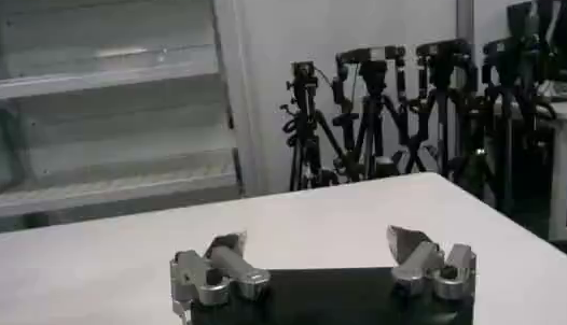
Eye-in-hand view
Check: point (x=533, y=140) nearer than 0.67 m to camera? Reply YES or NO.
NO
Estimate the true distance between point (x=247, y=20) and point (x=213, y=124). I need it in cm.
49.9 cm
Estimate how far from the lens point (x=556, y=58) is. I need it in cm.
144.7 cm
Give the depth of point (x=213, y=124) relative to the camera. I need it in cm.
155.0 cm
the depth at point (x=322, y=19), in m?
1.646 m
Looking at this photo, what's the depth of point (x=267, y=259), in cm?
50.2 cm
